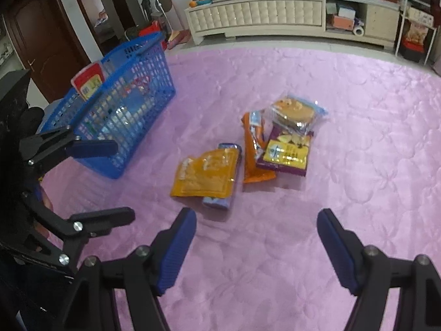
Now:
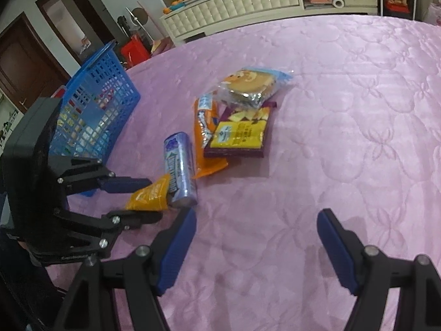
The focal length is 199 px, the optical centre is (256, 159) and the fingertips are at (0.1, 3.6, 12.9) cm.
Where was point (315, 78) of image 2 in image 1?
[344, 117]
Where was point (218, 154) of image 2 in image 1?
[269, 167]
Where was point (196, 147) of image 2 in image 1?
[247, 156]
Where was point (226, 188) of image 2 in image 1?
[270, 195]
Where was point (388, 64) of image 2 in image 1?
[401, 115]
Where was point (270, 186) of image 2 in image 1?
[306, 199]
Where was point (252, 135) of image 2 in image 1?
[298, 157]
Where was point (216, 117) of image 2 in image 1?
[263, 133]
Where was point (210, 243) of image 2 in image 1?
[255, 237]
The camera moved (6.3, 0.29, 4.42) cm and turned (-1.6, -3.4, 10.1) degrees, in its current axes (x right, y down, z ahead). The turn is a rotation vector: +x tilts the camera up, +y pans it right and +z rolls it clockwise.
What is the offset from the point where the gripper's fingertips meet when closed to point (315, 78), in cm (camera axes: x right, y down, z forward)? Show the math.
Match in image 1: (344, 117)
Lens distortion: too large to triangulate
Estimated depth ≈ 21.8 cm
Right of the camera ≈ 7.1 cm
Down from the camera ≈ -9.7 cm
Offset = (right, down, depth) - fingertips = (7.1, -9.7, 21.8) - (0.1, 3.6, 12.9) = (7.0, -13.3, 8.9) cm
Is that point where the fingertips would close? no
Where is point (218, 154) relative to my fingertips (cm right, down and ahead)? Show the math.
Match in image 1: (269, 167)
Lens distortion: small
With the camera's turn undone = (269, 167) rotated by (1.6, 3.4, -10.1) degrees = (282, 158)
Parallax in x = 282 - 218 = 64 px
Pixels from centre = 282 - 256 = 26 px
Depth = (focal length * move right - pixels from centre * move ahead) / parallax = (199 * 6.3 - 26 * 4.42) / 64 = (1253.7 - 114.92) / 64 = 1138.78 / 64 = 17.8 cm
Right of the camera = (x - centre x) * depth / focal length = (218 - 256) * 17.8 / 199 = -3.4 cm
Down from the camera = (y - centre y) * depth / focal length = (154 - 159) * 17.8 / 199 = -0.4 cm
Offset = (right, down, depth) - fingertips = (-3.4, -0.4, 17.8) - (0.1, 3.6, 12.9) = (-3.5, -4.0, 4.9) cm
Is that point where the fingertips would close? no
